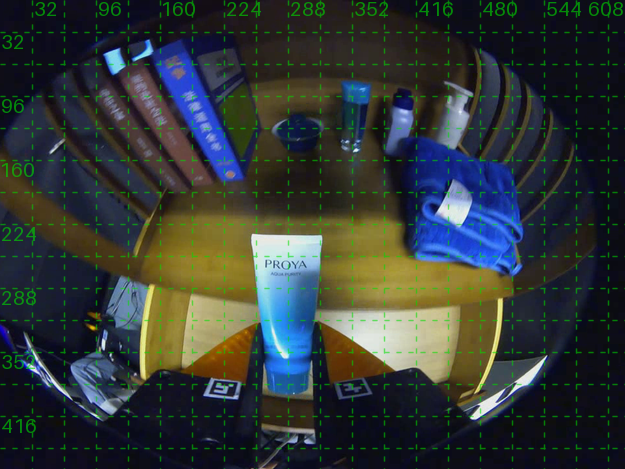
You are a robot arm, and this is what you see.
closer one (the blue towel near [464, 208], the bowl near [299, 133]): blue towel
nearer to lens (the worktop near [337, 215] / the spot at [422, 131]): worktop near [337, 215]
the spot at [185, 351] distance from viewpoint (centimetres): 26
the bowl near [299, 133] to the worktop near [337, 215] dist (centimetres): 15
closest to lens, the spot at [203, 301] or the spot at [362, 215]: spot at [362, 215]
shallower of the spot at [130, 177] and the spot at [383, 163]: spot at [130, 177]
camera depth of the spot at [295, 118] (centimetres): 28
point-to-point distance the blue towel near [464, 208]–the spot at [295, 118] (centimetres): 26
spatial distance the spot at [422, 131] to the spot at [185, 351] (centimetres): 64
